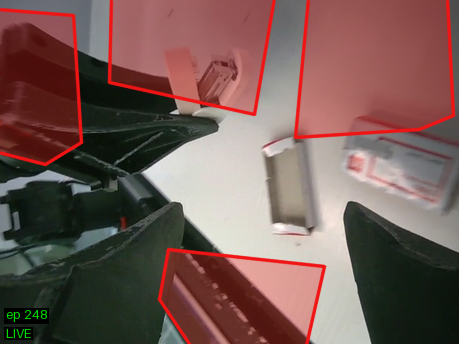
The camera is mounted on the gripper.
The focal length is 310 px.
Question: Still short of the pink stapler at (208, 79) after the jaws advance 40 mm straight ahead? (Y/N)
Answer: Y

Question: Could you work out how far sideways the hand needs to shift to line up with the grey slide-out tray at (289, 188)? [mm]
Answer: 20 mm right

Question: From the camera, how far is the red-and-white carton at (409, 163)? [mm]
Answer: around 173 mm

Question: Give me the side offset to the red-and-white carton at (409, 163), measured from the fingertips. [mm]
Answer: 82 mm right

